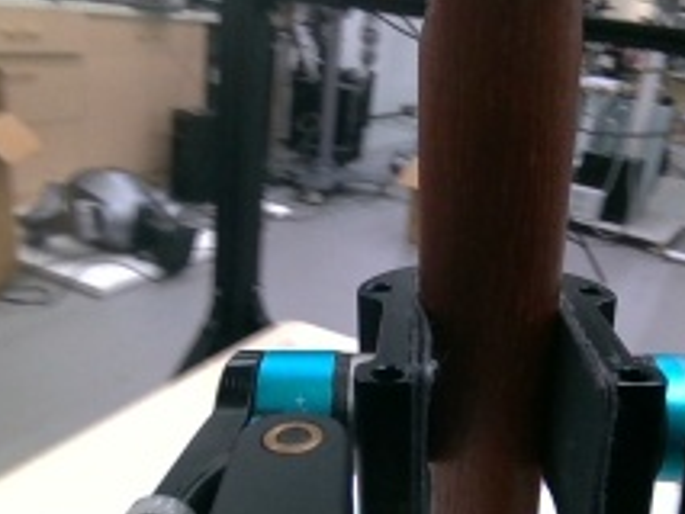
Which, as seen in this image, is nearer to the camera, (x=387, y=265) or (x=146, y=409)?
(x=146, y=409)

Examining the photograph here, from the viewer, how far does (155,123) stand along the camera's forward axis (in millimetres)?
3469

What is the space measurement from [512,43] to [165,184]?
3.59 m

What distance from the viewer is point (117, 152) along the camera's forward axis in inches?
129.40

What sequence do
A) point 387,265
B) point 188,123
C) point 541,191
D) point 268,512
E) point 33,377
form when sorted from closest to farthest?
point 268,512 → point 541,191 → point 33,377 → point 387,265 → point 188,123

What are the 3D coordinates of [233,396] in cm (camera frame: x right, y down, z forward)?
(-1.3, 1.7, 8.6)

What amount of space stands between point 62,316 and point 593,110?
277.8 cm

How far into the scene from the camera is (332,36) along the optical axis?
3.81m

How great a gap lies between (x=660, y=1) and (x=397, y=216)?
1.62 metres

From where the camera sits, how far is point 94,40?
10.108 feet

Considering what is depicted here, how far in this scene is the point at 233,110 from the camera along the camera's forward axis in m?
1.46

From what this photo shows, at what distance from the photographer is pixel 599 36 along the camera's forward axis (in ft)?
3.49

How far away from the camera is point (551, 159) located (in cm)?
8.3

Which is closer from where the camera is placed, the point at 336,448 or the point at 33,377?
the point at 336,448

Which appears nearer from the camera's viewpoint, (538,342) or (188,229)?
(538,342)

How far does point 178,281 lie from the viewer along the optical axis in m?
2.48

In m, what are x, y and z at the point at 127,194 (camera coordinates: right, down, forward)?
(-0.748, -0.217, 2.557)

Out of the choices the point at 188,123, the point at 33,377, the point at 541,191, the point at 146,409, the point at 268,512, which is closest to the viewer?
the point at 268,512

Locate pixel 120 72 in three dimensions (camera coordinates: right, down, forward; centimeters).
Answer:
(-96.5, -81.0, 323.0)

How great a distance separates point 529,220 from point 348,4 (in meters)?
1.28

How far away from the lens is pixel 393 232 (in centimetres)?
332.2

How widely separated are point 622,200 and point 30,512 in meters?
3.58

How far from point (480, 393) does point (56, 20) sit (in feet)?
10.43
